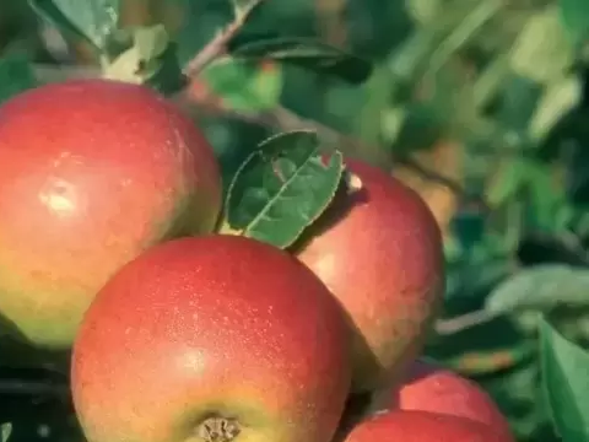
Relative to the camera, the fruit cluster at pixel [259, 365] sits at a depth of 45.2 cm.
The vector from the fruit cluster at pixel [259, 365] to the small leaf on branch at pixel [303, 55] has a length of 19.0 cm.
The camera is separated from the small leaf on branch at pixel [303, 55] by 61.0 cm.
